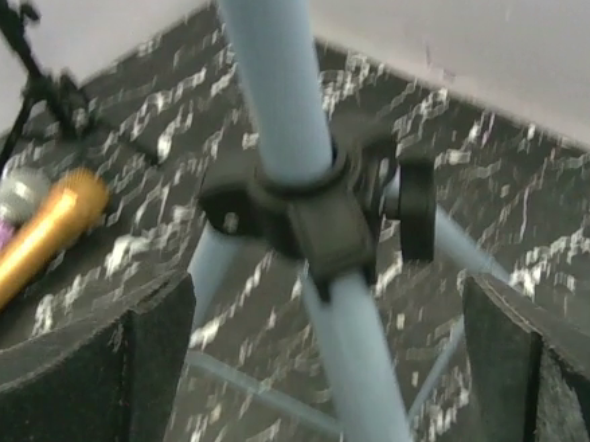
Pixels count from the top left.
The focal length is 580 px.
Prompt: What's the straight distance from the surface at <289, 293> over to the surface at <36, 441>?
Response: 40.8 centimeters.

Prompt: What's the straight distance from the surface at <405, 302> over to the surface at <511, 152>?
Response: 19.9 centimeters.

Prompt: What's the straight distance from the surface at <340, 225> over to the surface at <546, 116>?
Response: 48.6 centimeters.

